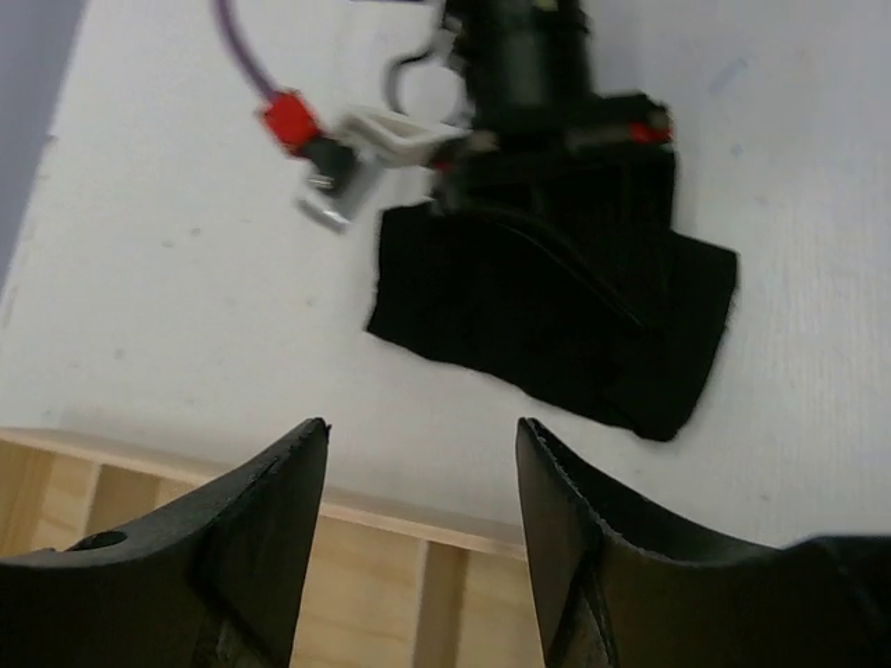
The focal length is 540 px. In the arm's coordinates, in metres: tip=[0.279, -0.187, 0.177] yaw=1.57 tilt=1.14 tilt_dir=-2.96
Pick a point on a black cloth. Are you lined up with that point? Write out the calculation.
Black cloth: at (471, 295)
Going straight down, the gripper lands at: (543, 454)
Gap right in the image ≈ -0.036 m
Gap up in the image ≈ 0.090 m
Image right, in the arm's axes = (cos(yaw), sin(yaw)) = (cos(1.57), sin(1.57)) = (0.001, 1.000)
Image up, in the arm's axes = (-sin(yaw), cos(yaw)) = (-1.000, 0.001)
Move = gap right * image right + gap up * image up = -0.036 * (0.001, 1.000) + 0.090 * (-1.000, 0.001) = (-0.090, -0.036) m
New position = tip + move = (0.279, -0.187) + (-0.090, -0.036) = (0.189, -0.223) m
Length of the move = sqrt((-0.090)^2 + (-0.036)^2) = 0.097 m
Lined up (within 0.02 m)? 0.097 >= 0.02, so no
